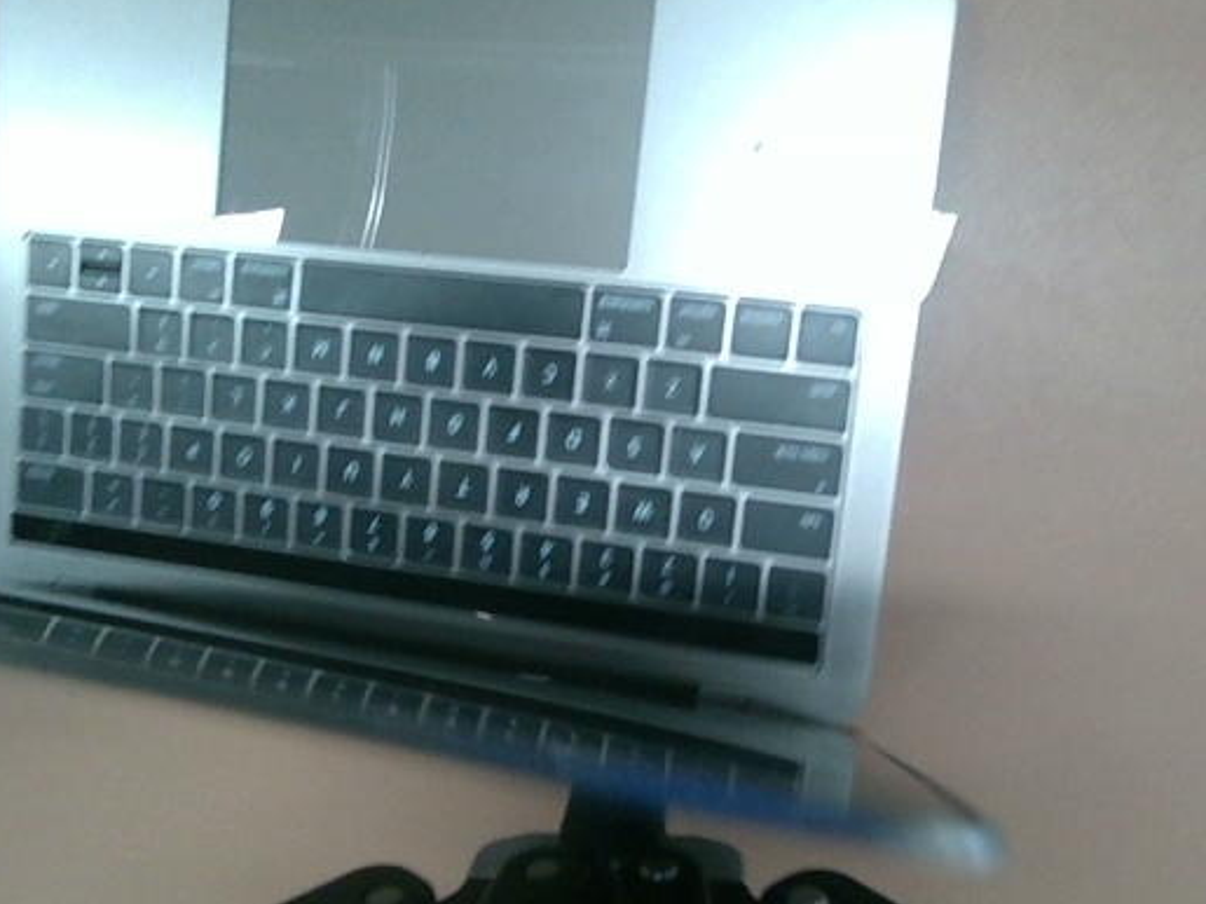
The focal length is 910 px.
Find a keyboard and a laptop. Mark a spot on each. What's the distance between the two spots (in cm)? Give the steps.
Keyboard: at (586, 455), depth ≈ 26.9 cm
Laptop: at (453, 314), depth ≈ 27.3 cm
Gap in the image plane ≈ 5.9 cm
Depth gap = 27.3 - 26.9 = 0.4 cm
Distance = sqrt(gap in the image plane^2 + depth gap^2) = sqrt(5.9^2 + 0.4^2) = 5.9 cm
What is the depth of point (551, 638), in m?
0.274
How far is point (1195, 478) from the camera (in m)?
0.250
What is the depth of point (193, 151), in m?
0.283
